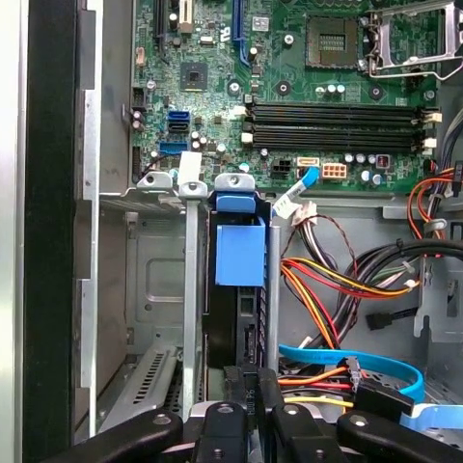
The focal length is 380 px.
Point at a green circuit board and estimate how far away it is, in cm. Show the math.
Location: (188, 72)
Edge pixels: (134, 95), (434, 95)
Size in the image = 434 - 134 = 300 px
True size ~ 24.0 cm
Depth = focal length * true size / size in the image = 380 * 24.0 / 300 = 30.4 cm
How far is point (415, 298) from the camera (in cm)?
31.6
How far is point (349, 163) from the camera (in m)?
0.30
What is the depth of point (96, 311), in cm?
15.6
